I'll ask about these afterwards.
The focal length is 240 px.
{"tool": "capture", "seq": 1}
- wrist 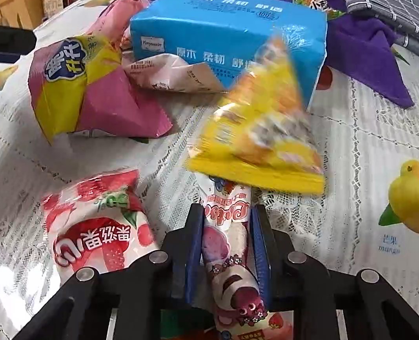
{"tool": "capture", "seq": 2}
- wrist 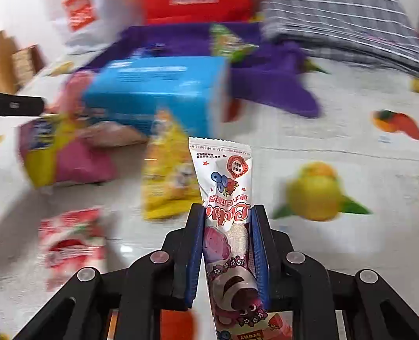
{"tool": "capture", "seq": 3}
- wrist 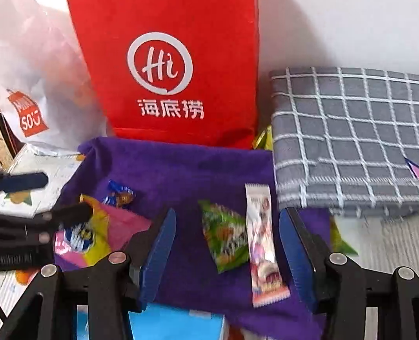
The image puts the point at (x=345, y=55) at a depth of 12.5 inches.
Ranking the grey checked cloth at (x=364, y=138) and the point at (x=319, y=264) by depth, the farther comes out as the grey checked cloth at (x=364, y=138).
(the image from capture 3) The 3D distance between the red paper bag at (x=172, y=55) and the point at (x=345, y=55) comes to 11.1 inches.
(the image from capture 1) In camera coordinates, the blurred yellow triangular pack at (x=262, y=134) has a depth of 4.4 inches.
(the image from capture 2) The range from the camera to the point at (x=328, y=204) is 7.2 inches.
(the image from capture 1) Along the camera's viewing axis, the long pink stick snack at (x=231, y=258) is 4.0 inches out.
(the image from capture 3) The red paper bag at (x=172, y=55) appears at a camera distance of 9.8 inches.
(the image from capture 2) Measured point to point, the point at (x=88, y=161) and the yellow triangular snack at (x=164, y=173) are 3.5 inches apart.
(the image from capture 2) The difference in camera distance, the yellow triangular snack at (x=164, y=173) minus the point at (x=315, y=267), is 4.4 inches.
